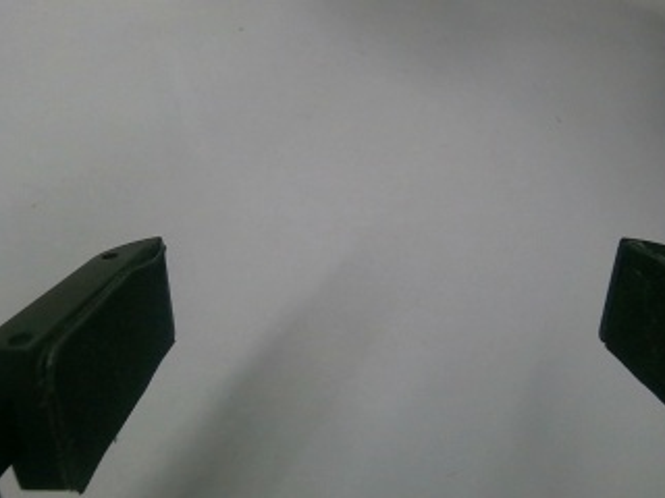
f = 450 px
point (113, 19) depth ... 21.4 centimetres
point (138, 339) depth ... 7.8 centimetres
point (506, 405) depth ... 16.0 centimetres
